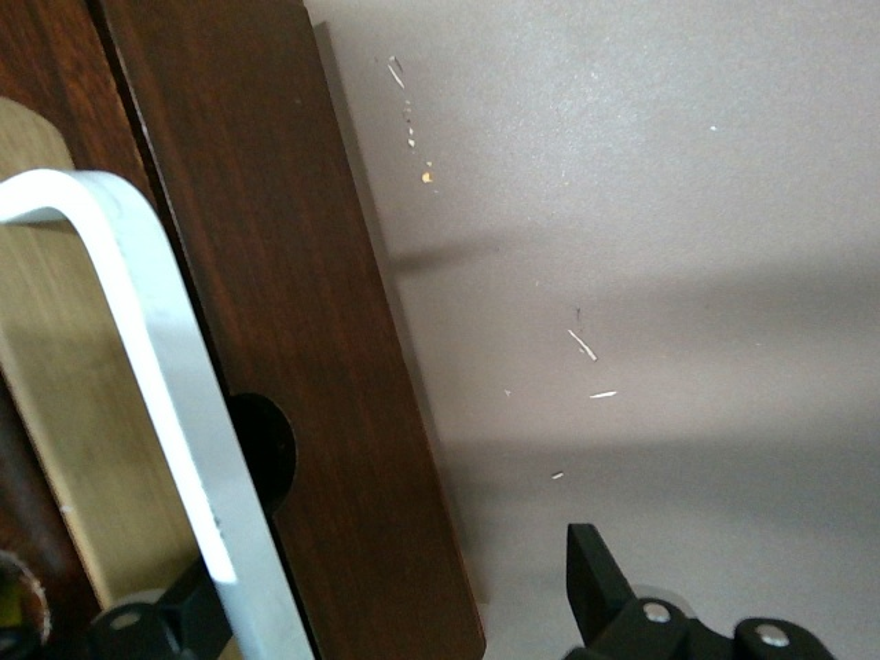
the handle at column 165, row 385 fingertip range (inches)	3.5
